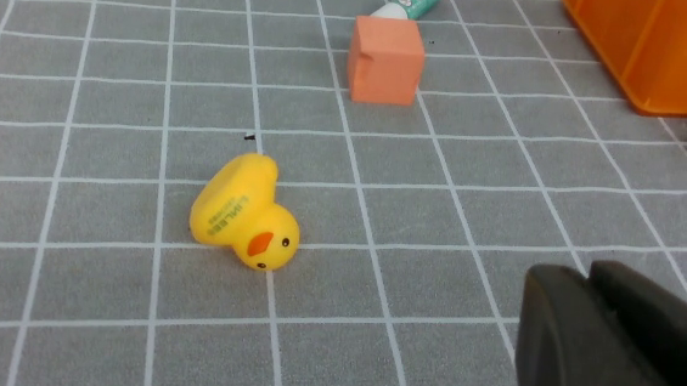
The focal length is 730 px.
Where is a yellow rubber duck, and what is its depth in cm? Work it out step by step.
Pixel: (243, 211)
Endpoints: (206, 186), (300, 232)
Size in pixels = √((300 - 206)² + (232 - 186)²) = 105 px
Physical size ≈ 4.7 cm
Distance from the camera = focal length · physical size / size in pixels = 730 · 4.7 / 105 = 32.7 cm
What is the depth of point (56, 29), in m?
0.45
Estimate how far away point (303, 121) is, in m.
0.41
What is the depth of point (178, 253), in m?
0.33
